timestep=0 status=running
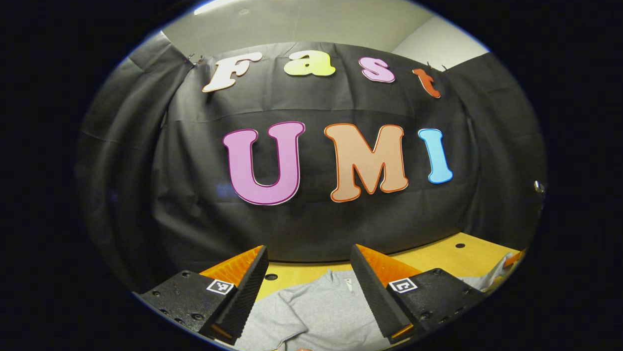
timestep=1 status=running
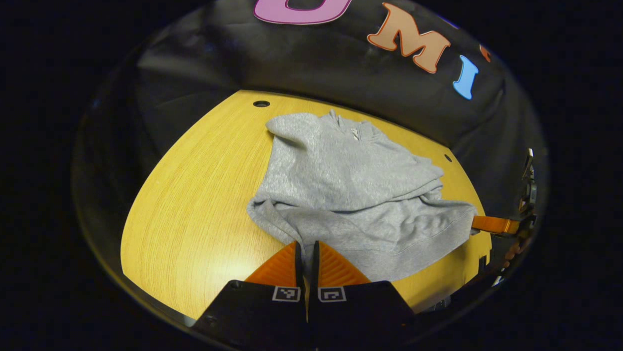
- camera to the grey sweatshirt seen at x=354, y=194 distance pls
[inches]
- Seen from the camera, the grey sweatshirt seen at x=354, y=194 lies at a depth of 9.4 inches.
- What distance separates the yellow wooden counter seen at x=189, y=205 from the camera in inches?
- The scene depth at the yellow wooden counter seen at x=189, y=205 is 7.6 inches.
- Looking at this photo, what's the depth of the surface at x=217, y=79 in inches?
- In this image, the depth of the surface at x=217, y=79 is roughly 14.3 inches.
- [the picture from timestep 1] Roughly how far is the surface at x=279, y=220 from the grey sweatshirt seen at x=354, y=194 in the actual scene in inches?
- distance from the surface at x=279, y=220 to the grey sweatshirt seen at x=354, y=194 is roughly 4.8 inches
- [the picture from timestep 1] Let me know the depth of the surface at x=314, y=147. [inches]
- The distance between the camera and the surface at x=314, y=147 comes out to 9.9 inches.
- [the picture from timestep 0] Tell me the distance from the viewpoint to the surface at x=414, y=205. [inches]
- Relative to the camera, the surface at x=414, y=205 sits at a depth of 21.3 inches.
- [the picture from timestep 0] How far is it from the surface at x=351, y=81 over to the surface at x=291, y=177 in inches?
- The 3D distance between the surface at x=351, y=81 and the surface at x=291, y=177 comes to 20.3 inches.
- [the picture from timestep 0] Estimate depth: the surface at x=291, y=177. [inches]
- The range from the camera to the surface at x=291, y=177 is 21.2 inches.
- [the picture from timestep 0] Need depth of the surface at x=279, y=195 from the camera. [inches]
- Measured from the camera, the surface at x=279, y=195 is 21.4 inches away.
